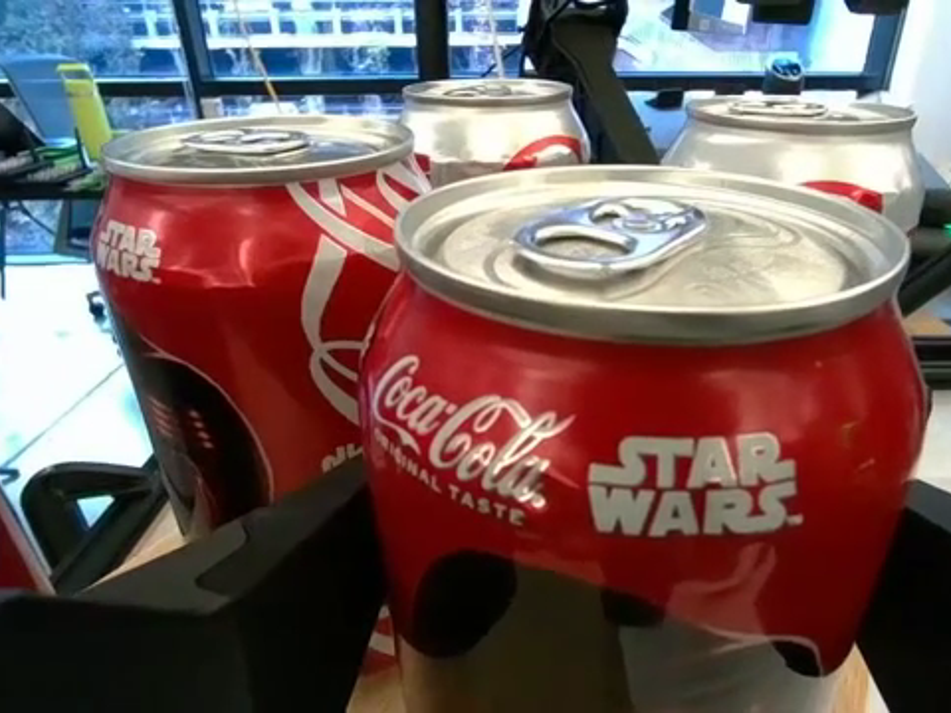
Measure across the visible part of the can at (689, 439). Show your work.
True span ≈ 6.2 cm
Opposite edges: (363, 439), (922, 439)
Apparent span = 922 - 363 = 559 px
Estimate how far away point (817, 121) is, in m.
0.144
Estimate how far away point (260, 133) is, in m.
0.122
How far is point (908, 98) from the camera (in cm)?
283.7
